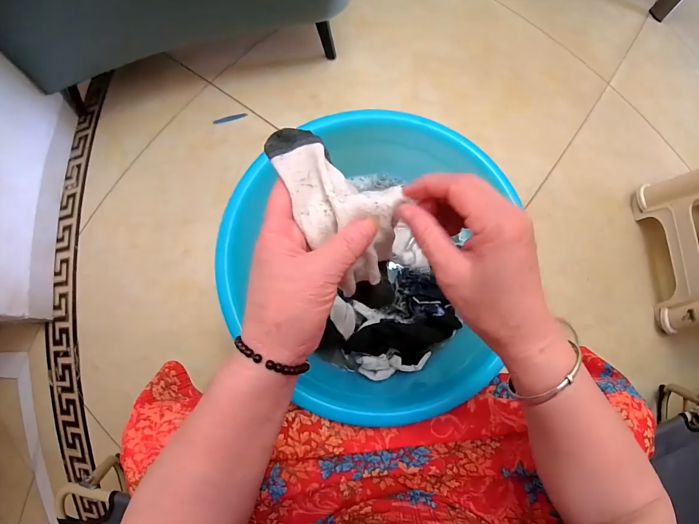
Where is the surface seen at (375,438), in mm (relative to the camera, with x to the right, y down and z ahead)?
(27, 195, 381)

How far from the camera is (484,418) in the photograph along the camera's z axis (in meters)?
0.355

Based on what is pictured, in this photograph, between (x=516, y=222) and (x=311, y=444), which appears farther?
(x=311, y=444)

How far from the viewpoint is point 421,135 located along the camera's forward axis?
0.419 metres

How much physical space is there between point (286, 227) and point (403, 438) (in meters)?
0.272

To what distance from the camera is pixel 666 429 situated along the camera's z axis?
1.337 ft

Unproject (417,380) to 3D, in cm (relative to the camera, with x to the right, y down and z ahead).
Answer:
(8.3, 14.5, 44.0)

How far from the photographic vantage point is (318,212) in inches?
10.15

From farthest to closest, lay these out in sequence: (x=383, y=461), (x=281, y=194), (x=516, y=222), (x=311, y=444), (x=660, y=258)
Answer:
(x=660, y=258), (x=383, y=461), (x=311, y=444), (x=281, y=194), (x=516, y=222)

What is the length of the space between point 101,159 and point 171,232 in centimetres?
33.8

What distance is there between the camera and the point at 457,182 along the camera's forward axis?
216 millimetres

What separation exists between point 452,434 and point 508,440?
2.53 inches

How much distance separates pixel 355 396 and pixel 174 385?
21.5 cm

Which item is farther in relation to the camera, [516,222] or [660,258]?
[660,258]

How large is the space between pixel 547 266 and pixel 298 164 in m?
0.664

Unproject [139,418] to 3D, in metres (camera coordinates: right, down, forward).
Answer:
(-0.199, 0.139, 0.287)

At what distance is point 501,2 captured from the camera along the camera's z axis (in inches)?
35.50

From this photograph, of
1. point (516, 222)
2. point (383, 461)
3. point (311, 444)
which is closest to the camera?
point (516, 222)

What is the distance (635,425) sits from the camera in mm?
244

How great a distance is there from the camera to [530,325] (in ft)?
0.669

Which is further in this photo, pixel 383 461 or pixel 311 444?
pixel 383 461

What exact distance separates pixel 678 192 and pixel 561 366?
0.763 m

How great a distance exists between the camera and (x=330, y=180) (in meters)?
0.263
